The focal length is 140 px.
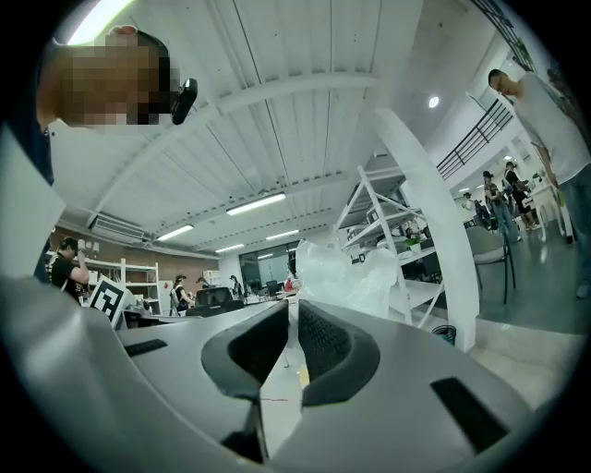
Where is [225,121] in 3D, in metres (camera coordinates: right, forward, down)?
(-0.840, 1.279, -1.332)

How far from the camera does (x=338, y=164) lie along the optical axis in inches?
99.53

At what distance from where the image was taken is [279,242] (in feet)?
16.995

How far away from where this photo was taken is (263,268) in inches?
203.55

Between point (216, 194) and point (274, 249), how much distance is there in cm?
317.2

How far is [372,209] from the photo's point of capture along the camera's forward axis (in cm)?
146.8

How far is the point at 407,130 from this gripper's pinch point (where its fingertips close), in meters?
1.934

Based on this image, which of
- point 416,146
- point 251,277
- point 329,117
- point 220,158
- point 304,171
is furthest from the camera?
point 251,277

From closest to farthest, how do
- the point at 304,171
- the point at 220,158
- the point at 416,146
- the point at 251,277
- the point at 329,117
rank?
the point at 416,146
the point at 329,117
the point at 220,158
the point at 304,171
the point at 251,277

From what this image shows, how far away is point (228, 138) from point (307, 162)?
134.1 centimetres

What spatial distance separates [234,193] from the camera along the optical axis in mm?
2651

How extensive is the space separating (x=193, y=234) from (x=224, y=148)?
331.8 centimetres

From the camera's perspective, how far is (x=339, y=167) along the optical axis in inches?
102.64

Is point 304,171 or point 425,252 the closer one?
point 425,252

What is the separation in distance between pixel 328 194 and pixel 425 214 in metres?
2.685

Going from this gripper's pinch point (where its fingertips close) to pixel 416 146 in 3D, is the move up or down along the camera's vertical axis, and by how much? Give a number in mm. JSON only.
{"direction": "up", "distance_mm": 938}

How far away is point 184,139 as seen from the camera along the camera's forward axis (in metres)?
1.288

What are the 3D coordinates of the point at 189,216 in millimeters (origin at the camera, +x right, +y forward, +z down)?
(-2635, 2935, -434)

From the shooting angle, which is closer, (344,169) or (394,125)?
(394,125)

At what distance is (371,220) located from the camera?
1.532 metres

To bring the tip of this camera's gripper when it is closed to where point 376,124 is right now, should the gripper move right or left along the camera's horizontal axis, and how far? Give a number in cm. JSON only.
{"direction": "right", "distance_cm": 95.9}

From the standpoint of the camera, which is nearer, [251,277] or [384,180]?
[384,180]

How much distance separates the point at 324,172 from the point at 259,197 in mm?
1472

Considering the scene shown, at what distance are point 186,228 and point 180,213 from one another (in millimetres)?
420

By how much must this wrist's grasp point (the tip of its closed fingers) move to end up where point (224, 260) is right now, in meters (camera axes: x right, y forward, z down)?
(-2.876, 5.071, 1.016)

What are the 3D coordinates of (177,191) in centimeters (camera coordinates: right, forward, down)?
(-220.8, 207.0, -78.9)

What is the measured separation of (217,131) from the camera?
1370mm
